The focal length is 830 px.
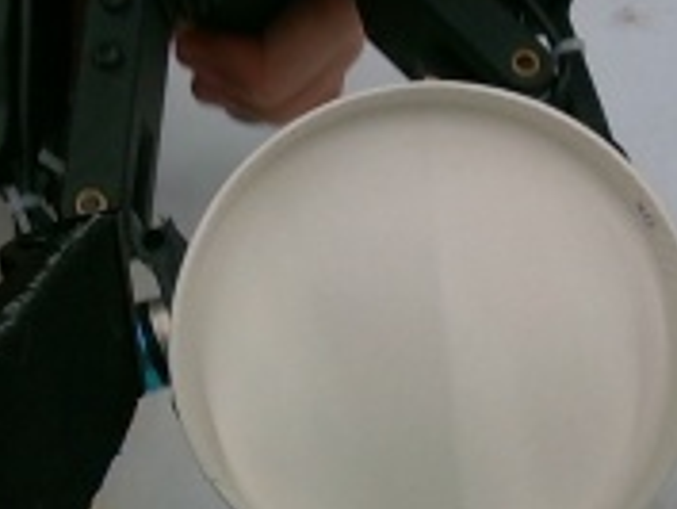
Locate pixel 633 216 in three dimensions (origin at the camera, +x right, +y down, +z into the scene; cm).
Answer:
(3.3, -0.4, 9.0)

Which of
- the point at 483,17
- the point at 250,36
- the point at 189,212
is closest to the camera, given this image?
the point at 483,17

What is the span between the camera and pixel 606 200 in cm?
9.1

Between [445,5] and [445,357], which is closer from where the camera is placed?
[445,357]

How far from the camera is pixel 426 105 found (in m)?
0.094

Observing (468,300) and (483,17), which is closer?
(468,300)

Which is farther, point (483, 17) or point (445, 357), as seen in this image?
point (483, 17)

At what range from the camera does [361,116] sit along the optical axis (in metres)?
0.094

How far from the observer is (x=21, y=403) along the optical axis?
7.6 cm

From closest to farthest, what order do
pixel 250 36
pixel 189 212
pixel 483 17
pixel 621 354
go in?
pixel 621 354 < pixel 483 17 < pixel 250 36 < pixel 189 212

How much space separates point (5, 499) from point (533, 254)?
2.24 inches

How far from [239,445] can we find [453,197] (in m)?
0.035

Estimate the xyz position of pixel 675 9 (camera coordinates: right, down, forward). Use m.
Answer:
(0.154, -0.112, 0.376)

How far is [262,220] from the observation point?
0.094 meters

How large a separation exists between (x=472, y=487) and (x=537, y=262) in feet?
0.083

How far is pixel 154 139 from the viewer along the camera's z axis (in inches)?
5.72

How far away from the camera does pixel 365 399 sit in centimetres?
8.8

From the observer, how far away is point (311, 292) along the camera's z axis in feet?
0.298

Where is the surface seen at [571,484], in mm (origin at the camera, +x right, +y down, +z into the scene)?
(24, 24, 84)

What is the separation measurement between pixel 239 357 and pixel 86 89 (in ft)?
0.226

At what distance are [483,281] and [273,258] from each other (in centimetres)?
2.3

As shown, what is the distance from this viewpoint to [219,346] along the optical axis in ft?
0.295

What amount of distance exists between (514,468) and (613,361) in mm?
16
